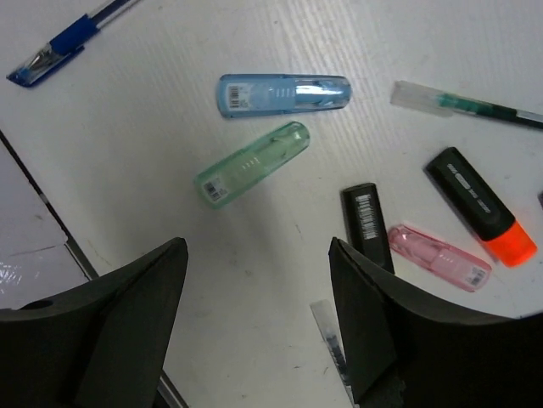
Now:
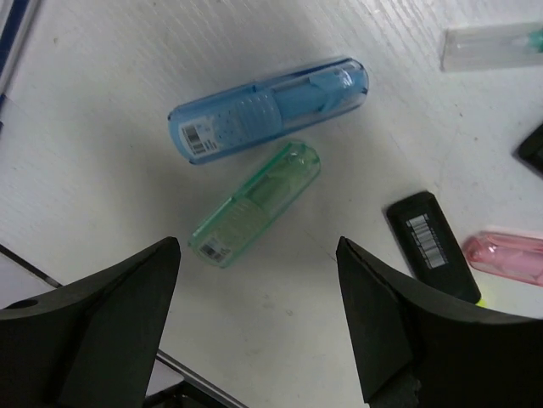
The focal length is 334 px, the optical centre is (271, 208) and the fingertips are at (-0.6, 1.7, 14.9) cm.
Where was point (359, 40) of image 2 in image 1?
[349, 71]
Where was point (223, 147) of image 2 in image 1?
[252, 108]
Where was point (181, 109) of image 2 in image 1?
[231, 75]
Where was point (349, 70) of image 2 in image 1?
[342, 83]
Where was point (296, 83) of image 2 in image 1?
[309, 82]
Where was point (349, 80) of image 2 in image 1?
[341, 90]
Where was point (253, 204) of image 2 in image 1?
[256, 159]
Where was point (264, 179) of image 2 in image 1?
[270, 142]
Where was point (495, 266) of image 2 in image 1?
[406, 249]
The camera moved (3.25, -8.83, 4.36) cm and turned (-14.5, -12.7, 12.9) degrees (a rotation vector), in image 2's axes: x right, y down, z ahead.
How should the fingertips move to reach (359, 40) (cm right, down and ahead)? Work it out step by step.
In image 1: (349, 71)
Lens distortion: small
Without the rotation = (349, 71) rotated by (14.5, 12.7, -12.9) degrees = (400, -87)
Shift in y = -87 - 40 = -127 px
Pixels from centre = -87 - 208 = -295 px
Depth = (focal length × move down - pixels from centre × move ahead) / shift = (334 × (-8.83) - (-295) × 4.36) / (-127) = (-2949.22 - (-1286.2)) / (-127) = -1663.02 / (-127) = 13.1 cm
Right of the camera = (x - centre x) × depth / focal length = (359 - 271) × 13.1 / 334 = 3.5 cm
Down from the camera = (y - centre y) × depth / focal length = (40 - 208) × 13.1 / 334 = -6.6 cm
From the fingertips = (right, down, depth) - fingertips = (3.5, -6.6, 13.1) - (-0.6, 1.7, 14.9) = (4.1, -8.3, -1.8) cm
If I closed now, would that point be between the fingertips? no
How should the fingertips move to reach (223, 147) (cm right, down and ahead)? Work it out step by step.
In image 1: (252, 108)
Lens distortion: small
Without the rotation = (252, 108) rotated by (14.5, 12.7, -12.9) degrees = (293, 5)
Shift in y = 5 - 147 = -142 px
Pixels from centre = 5 - 208 = -203 px
Depth = (focal length × move down - pixels from centre × move ahead) / shift = (334 × (-8.83) - (-203) × 4.36) / (-142) = (-2949.22 - (-885.08)) / (-142) = -2064.14 / (-142) = 14.5 cm
Right of the camera = (x - centre x) × depth / focal length = (223 - 271) × 14.5 / 334 = -2.1 cm
Down from the camera = (y - centre y) × depth / focal length = (147 - 208) × 14.5 / 334 = -2.6 cm
From the fingertips = (right, down, depth) - fingertips = (-2.1, -2.6, 14.5) - (-0.6, 1.7, 14.9) = (-1.5, -4.3, -0.4) cm
If I closed now, would that point be between the fingertips? no
